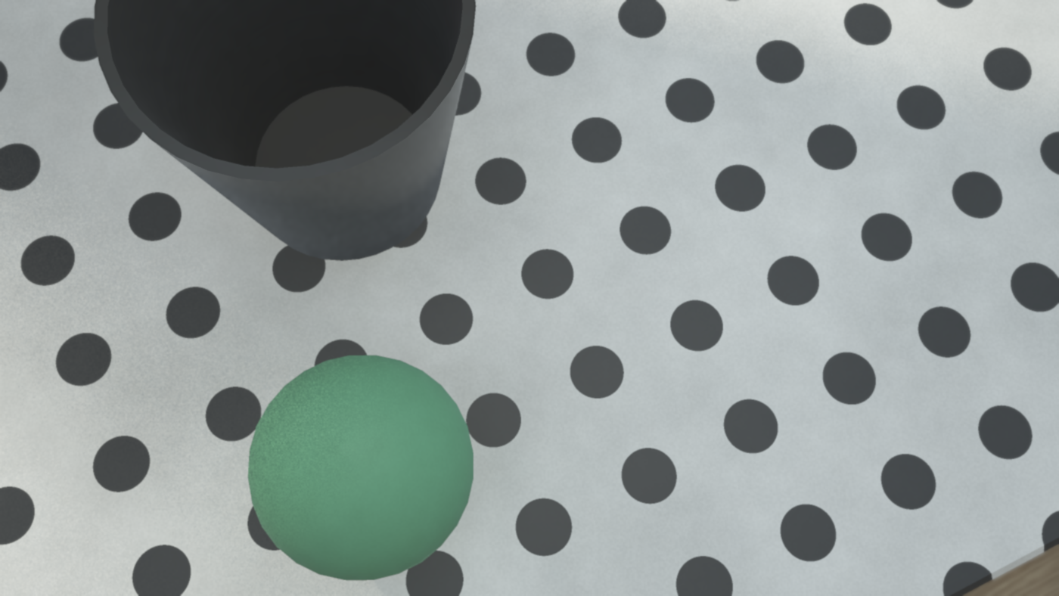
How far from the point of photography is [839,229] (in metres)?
0.31

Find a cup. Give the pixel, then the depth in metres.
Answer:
[298, 106], 0.311 metres

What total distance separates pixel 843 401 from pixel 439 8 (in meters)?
0.16

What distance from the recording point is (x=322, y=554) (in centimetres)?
23.4

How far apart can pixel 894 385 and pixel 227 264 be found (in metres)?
0.20

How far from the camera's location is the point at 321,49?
297 millimetres

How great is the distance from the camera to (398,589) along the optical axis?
27.5cm

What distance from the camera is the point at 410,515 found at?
23.3 centimetres

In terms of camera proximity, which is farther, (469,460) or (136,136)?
(136,136)

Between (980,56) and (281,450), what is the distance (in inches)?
9.97

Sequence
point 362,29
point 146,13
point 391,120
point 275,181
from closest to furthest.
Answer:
1. point 275,181
2. point 146,13
3. point 362,29
4. point 391,120

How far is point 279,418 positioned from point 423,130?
0.08 m

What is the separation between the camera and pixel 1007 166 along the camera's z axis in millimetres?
317

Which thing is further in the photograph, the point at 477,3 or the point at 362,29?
the point at 477,3

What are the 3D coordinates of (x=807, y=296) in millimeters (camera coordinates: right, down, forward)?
(84, -1, 302)

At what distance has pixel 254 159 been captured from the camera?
0.30m

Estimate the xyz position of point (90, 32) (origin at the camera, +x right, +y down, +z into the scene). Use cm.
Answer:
(-14.1, -8.5, 32.1)

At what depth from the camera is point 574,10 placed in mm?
328
